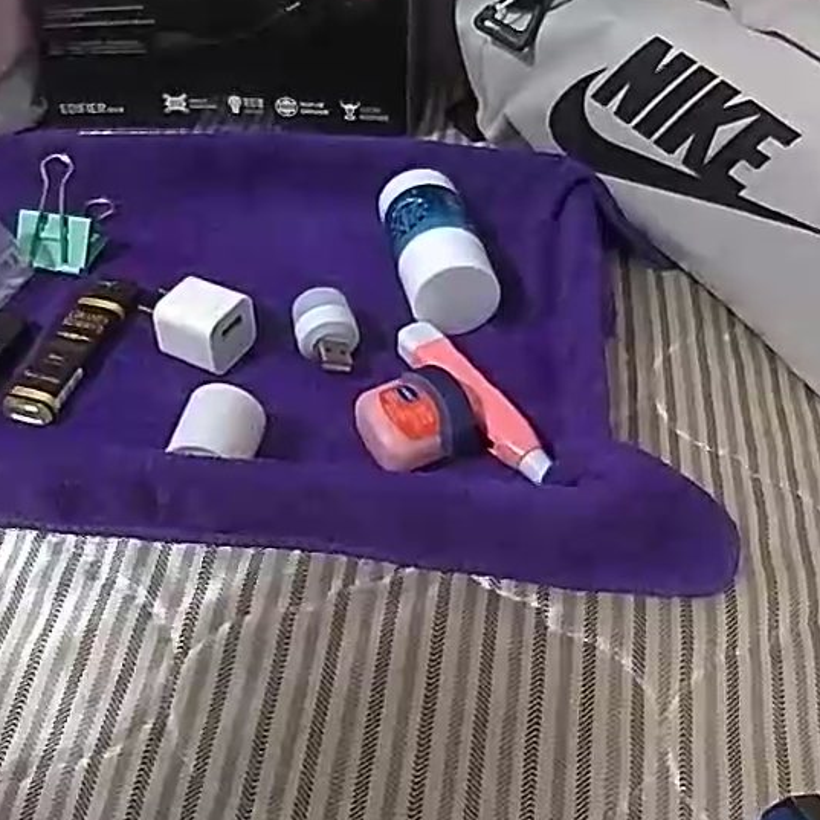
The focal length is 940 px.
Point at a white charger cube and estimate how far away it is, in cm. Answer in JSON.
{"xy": [208, 322], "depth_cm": 34.5}
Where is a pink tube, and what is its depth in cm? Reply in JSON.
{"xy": [480, 402], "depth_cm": 33.1}
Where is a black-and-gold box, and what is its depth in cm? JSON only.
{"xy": [67, 356], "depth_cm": 35.8}
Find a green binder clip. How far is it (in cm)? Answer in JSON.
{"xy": [63, 234], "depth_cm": 39.9}
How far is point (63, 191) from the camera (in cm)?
43.0
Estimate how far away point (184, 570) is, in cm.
31.3
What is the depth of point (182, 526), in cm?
30.8
